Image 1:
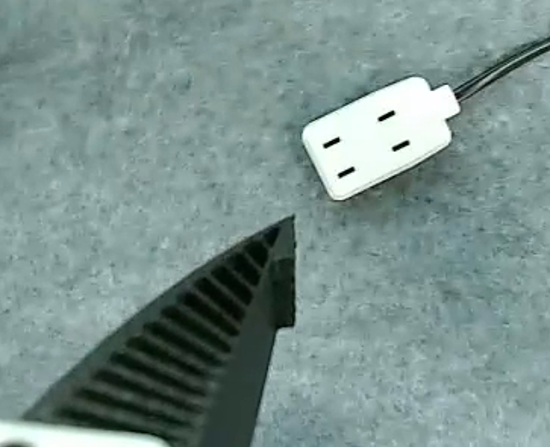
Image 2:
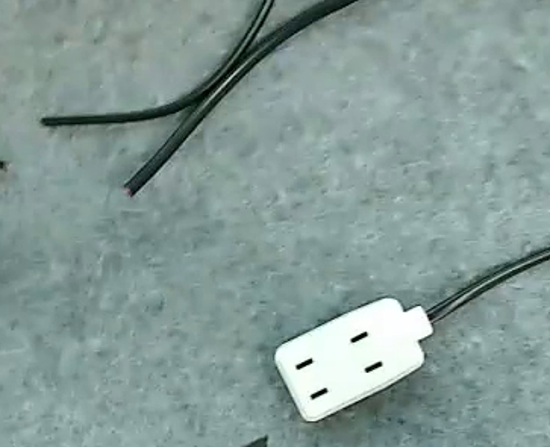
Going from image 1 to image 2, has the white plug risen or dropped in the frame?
dropped

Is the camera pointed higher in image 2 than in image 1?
yes

